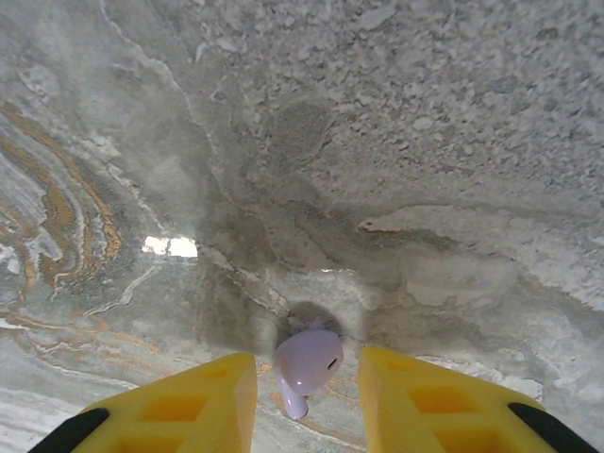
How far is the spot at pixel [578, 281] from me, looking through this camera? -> 8.4 cm
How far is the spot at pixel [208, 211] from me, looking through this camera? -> 8.1 cm
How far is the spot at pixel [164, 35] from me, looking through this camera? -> 6.5 cm
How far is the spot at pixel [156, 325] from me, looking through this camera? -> 9.7 cm
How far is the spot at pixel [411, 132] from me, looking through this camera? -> 7.1 cm
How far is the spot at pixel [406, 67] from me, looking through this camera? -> 6.6 cm
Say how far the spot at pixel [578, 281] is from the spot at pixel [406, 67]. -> 6.4 cm
